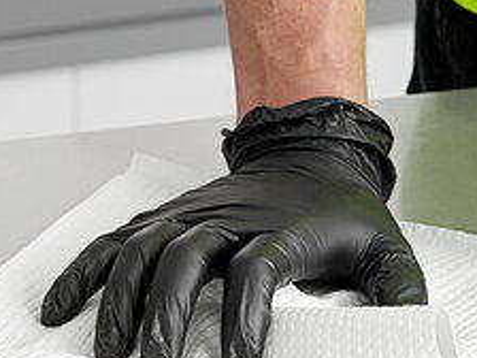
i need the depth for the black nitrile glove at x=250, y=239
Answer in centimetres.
156.3 cm.
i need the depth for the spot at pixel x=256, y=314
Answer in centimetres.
152.3 cm.
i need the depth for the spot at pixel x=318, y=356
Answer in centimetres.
152.5 cm.
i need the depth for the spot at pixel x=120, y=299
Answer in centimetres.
153.1 cm.
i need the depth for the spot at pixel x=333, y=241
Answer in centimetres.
157.1 cm.
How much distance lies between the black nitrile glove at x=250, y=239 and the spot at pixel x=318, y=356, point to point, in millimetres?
68 mm.
